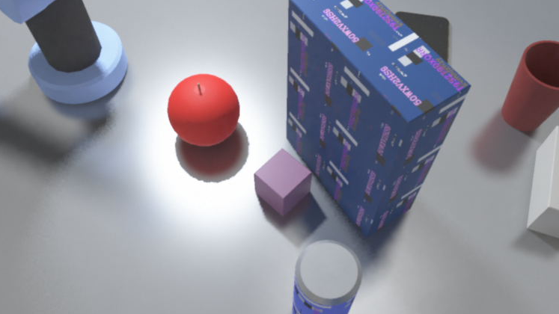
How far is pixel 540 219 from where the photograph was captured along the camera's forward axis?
55.2 centimetres

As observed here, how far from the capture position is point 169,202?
59.2 cm

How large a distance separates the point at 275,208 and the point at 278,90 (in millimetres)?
167

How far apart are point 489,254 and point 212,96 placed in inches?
13.41

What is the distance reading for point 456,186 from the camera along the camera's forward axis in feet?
1.976

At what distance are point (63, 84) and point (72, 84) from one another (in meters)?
0.011

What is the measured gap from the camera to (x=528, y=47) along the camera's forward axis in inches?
23.01

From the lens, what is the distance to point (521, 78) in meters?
0.580

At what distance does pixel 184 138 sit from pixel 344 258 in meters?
0.257

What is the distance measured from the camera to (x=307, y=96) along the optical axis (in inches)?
20.26

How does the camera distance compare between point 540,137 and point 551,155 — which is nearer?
point 551,155

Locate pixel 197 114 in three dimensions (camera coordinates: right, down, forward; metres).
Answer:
(-0.089, -0.046, 0.570)

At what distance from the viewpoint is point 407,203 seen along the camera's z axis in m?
0.561

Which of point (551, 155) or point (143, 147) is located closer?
point (551, 155)

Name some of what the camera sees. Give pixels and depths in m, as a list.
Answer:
- block [282,182]: 0.555 m
- cup [536,96]: 0.576 m

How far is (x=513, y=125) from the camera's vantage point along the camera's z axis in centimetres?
63.9

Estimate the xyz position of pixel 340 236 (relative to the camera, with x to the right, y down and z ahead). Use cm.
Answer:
(6.6, 8.6, 57.2)
